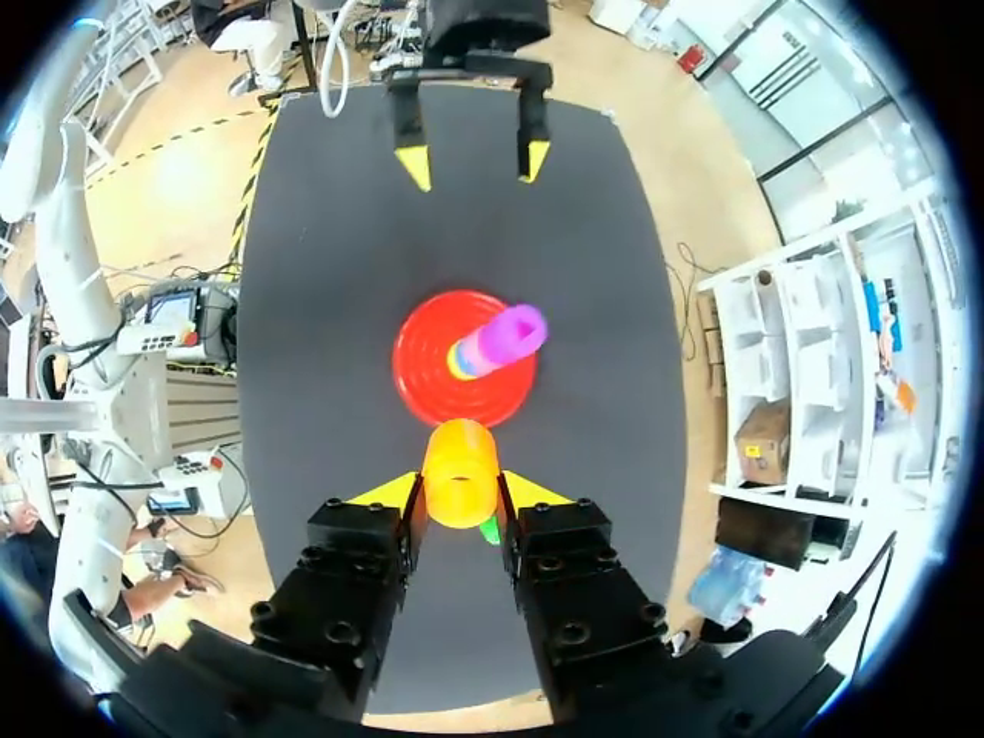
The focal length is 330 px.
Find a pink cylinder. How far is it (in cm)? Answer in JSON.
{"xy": [514, 334], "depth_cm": 20.1}
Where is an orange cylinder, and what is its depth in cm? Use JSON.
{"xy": [458, 460], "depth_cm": 10.0}
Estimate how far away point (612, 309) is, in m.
0.46
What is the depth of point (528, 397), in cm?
41.8
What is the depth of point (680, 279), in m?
1.43
